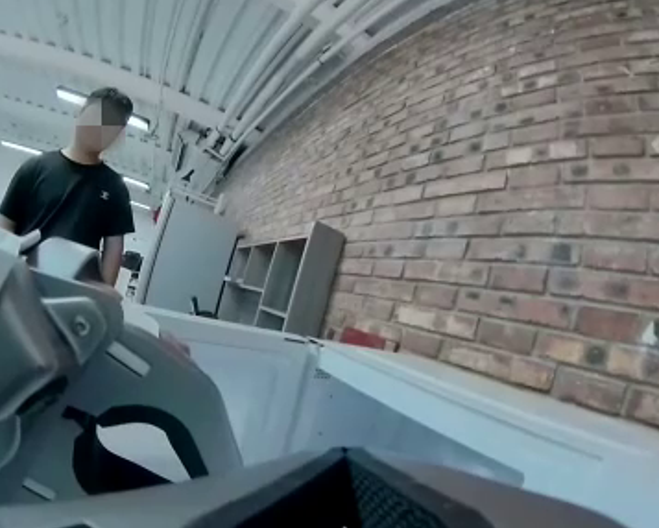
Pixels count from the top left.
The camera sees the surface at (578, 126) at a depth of 44.4 centimeters.
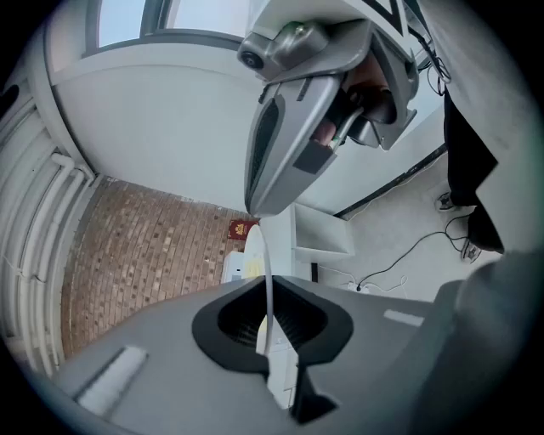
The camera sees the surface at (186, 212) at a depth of 102.2 centimeters.
